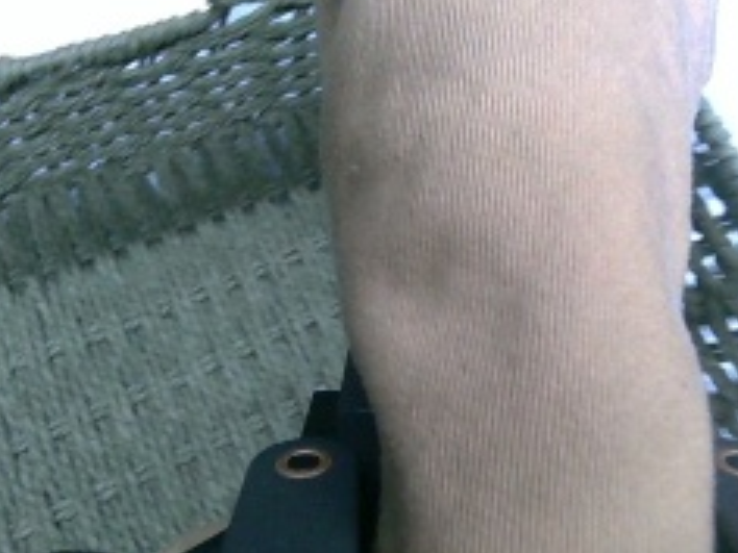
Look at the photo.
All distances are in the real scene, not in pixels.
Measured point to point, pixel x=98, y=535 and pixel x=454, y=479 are 19.0 centimetres apart.
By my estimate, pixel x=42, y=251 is 25.0 centimetres from the camera.
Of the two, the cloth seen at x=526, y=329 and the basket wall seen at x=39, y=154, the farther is the basket wall.
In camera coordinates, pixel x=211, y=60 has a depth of 23.3 centimetres.
